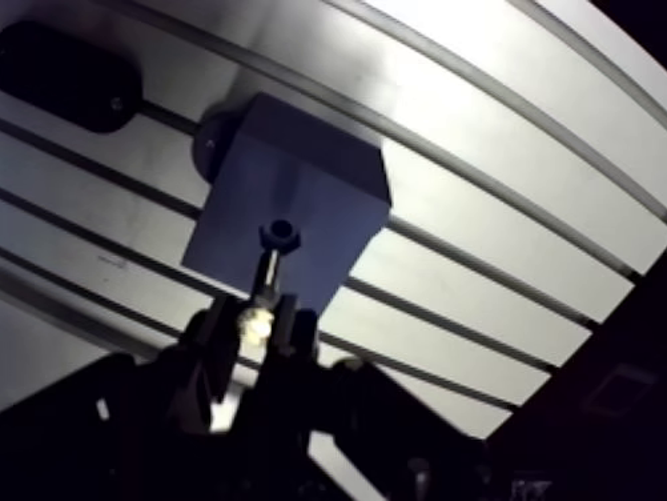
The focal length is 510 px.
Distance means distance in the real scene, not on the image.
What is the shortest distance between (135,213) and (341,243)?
5.85 inches

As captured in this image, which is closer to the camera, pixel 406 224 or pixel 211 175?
pixel 211 175

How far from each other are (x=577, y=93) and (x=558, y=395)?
5.941 ft

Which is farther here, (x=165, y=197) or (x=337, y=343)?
(x=337, y=343)

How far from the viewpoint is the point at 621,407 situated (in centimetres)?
184.6

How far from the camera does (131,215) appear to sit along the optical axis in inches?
11.90

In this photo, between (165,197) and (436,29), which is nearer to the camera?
(436,29)

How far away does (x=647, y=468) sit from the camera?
6.912 feet

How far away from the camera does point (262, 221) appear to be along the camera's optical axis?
0.225 m

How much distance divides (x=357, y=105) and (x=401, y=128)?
2.8 cm

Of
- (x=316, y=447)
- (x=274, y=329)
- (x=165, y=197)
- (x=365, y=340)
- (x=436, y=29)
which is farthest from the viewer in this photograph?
(x=316, y=447)

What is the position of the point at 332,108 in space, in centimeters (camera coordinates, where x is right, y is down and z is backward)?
(-0.1, -7.6, -26.7)

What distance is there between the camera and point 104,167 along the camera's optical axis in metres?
0.291

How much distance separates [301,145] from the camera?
0.224 metres

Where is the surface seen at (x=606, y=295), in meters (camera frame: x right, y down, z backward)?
(0.196, 0.031, -0.329)

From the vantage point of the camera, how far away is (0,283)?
328mm

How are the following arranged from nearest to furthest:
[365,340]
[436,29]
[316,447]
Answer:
[436,29], [365,340], [316,447]

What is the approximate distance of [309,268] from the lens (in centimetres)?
23.6

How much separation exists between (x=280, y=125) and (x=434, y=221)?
0.385ft

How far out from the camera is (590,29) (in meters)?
0.236

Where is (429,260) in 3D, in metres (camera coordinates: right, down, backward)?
(0.060, 0.006, -0.317)

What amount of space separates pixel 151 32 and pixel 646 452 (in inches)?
105.01

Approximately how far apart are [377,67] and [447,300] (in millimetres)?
160
